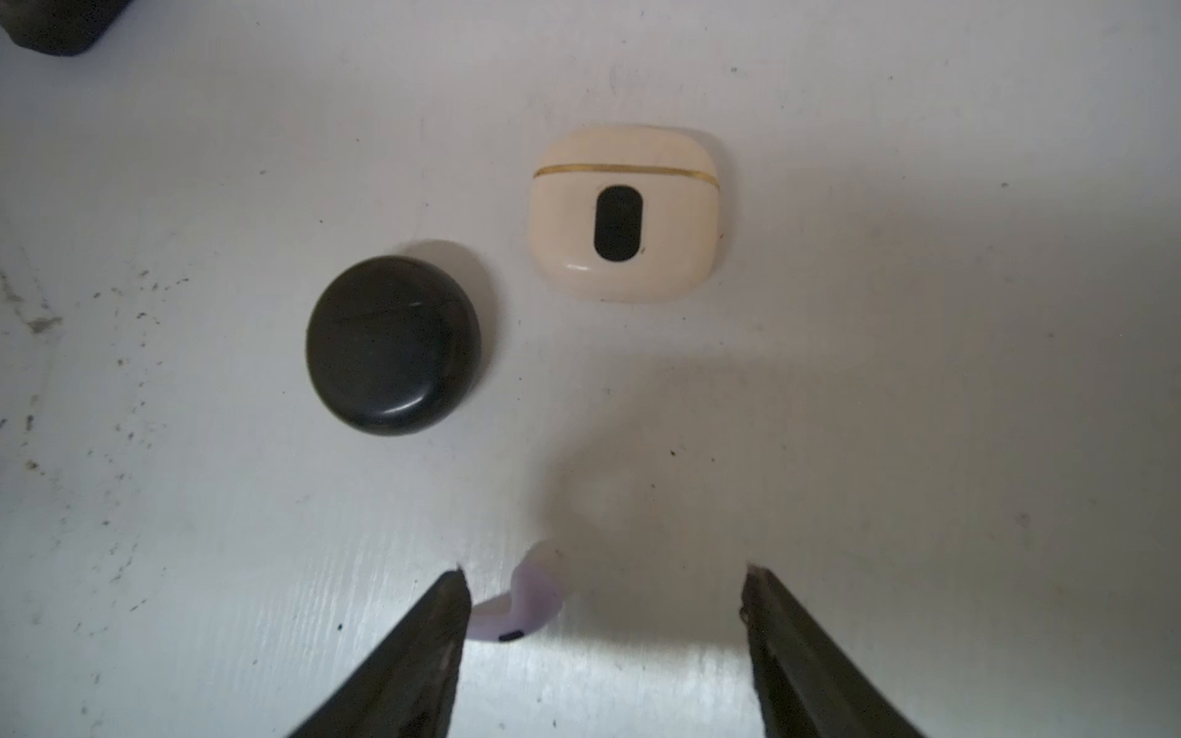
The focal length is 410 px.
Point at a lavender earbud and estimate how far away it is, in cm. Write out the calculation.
Pixel: (502, 623)
Endpoints: (484, 641), (551, 576)
Size in pixels = √((551 − 484)² + (641 − 576)²) = 93 px
Physical size ≈ 2.6 cm
Depth = focal length × physical size / size in pixels = 410 × 2.6 / 93 = 11.5 cm
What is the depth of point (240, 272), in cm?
14.0
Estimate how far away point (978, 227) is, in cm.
12.4
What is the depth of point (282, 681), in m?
0.126
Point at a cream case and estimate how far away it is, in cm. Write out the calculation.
Pixel: (625, 186)
Endpoints: (529, 211), (717, 216)
Size in pixels = √((717 − 529)² + (216 − 211)²) = 188 px
Physical size ≈ 5.1 cm
Depth = focal length × physical size / size in pixels = 410 × 5.1 / 188 = 11.1 cm
